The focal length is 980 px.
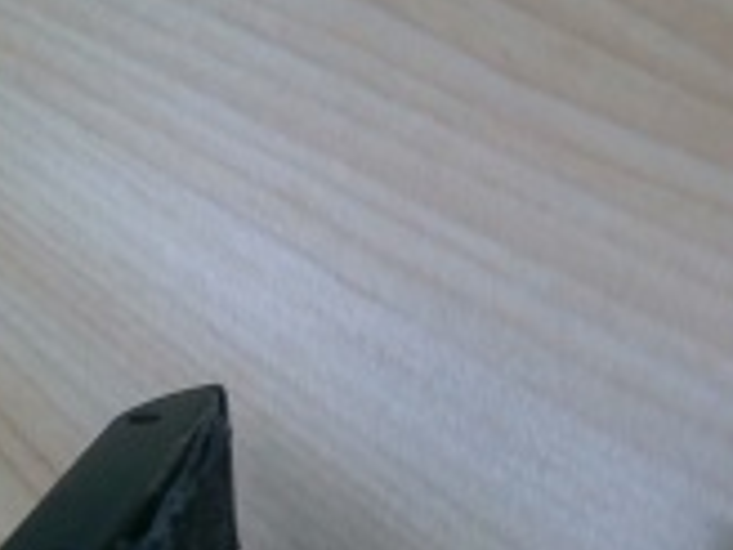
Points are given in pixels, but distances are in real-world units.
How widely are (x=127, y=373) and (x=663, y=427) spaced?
0.220ft

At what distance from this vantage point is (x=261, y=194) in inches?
5.48

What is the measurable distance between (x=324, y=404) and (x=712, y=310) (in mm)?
53

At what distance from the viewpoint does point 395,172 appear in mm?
140

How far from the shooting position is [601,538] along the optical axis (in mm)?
109

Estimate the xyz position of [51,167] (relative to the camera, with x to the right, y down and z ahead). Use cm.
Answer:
(-4.4, -1.5, 14.3)

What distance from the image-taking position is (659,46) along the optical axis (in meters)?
0.152

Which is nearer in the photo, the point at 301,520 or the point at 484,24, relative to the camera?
the point at 301,520

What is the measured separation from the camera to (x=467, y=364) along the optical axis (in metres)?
0.123

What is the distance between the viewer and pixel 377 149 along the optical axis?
0.143m

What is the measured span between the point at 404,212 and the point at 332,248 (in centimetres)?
1.1

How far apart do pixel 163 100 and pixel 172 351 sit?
43 mm

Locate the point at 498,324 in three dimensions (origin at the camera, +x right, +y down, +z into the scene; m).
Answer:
(0.017, 0.007, 0.126)

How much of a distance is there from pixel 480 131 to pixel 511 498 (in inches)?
2.22

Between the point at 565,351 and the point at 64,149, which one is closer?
the point at 565,351

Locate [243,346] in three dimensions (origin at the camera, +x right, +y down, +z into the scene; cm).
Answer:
(-1.5, 0.9, 12.6)

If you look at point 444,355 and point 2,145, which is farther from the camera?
point 2,145

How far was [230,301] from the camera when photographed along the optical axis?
13.0cm

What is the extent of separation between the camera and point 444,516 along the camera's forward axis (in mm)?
111

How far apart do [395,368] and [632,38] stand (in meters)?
0.069

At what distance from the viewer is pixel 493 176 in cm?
13.9
